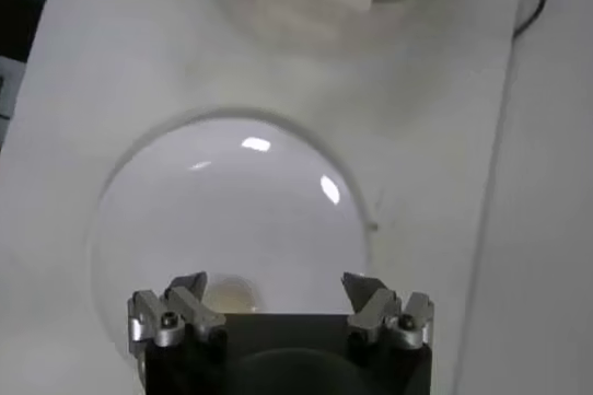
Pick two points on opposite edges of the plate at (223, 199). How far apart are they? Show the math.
True size: about 30.3 cm
Edges: (96, 233), (356, 208)
Apparent size = sqrt((356 - 96)^2 + (233 - 208)^2) = 261 px
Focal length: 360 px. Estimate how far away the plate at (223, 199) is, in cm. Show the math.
Depth = focal length * true size / apparent size = 360 * 30.3 / 261 = 41.8 cm
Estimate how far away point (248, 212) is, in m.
0.427
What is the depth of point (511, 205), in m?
0.466
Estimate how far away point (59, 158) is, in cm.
39.9
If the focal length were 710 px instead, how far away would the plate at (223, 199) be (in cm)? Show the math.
Depth = focal length * true size / apparent size = 710 * 30.3 / 261 = 82.4 cm
